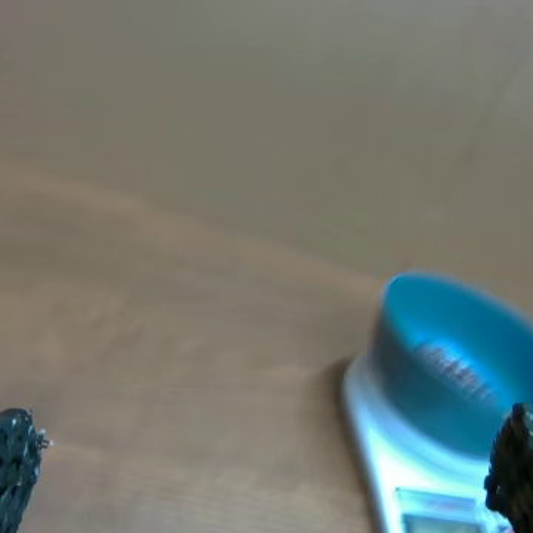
The along-axis distance from the fingertips to the white scale at (425, 480) works out to 16.1 centimetres.
The in-plane displacement between the gripper axis and the white scale at (425, 480) amounts to 10.4 centimetres right and 20.3 centimetres down.
The lateral shift required before the jaws line up with the blue bowl at (441, 319) is 15.4 centimetres right.
Ignoring sideways offset, the blue bowl at (441, 319) is ahead of the fingertips along the gripper's pointing direction by 30.7 centimetres.
